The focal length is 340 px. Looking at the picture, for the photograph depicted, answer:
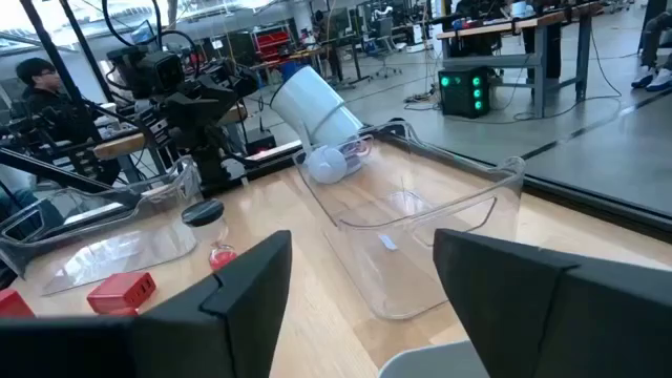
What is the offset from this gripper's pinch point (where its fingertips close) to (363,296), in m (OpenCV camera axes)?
(0.018, 0.087, 0.226)

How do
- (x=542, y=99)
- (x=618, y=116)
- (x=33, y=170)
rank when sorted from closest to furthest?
(x=33, y=170), (x=618, y=116), (x=542, y=99)

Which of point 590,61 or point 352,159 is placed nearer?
point 352,159

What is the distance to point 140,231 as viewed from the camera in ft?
1.965

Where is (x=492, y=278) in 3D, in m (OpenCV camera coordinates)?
(0.034, 0.020, 0.074)

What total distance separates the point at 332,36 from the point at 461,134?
2055 millimetres

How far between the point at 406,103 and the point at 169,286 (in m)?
4.031

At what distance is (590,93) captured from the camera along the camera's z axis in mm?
3358

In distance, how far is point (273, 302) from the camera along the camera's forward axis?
84 mm

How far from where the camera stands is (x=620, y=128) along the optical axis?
2.555 metres

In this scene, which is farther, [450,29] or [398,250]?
[450,29]

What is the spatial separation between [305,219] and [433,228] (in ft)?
0.921

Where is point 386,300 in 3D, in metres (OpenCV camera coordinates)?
(0.047, 0.100, 0.306)

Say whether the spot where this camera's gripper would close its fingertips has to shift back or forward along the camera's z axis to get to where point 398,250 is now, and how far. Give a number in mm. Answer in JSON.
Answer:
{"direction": "forward", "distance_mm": 160}

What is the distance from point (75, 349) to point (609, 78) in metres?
4.674

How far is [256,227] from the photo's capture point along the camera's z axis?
0.530 metres

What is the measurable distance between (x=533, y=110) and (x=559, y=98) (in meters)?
0.441

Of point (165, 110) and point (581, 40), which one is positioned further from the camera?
point (581, 40)

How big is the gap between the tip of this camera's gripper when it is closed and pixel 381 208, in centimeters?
39.3

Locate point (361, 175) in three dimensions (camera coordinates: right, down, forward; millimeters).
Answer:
(49, -24, 616)

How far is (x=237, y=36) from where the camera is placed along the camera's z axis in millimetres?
3549

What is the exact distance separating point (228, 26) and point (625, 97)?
3.872 metres

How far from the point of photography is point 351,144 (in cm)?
60.5

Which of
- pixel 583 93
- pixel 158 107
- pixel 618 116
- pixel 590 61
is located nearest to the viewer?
pixel 158 107

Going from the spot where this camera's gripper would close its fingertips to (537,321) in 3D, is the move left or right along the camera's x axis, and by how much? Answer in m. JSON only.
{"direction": "right", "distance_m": 0.026}

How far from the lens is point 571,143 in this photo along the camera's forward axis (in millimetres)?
2502

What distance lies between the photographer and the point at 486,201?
27.0 centimetres
